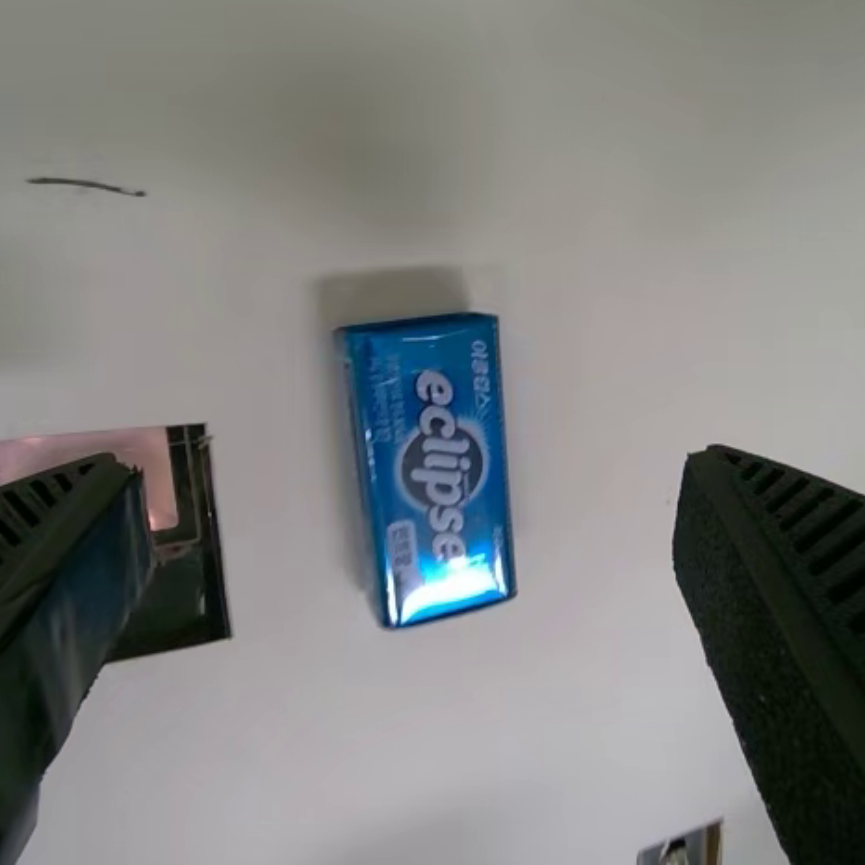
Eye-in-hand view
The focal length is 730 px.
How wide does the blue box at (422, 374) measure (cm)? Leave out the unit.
3.7

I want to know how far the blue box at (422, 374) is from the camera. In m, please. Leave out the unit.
0.169

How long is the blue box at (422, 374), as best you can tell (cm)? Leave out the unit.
7.4

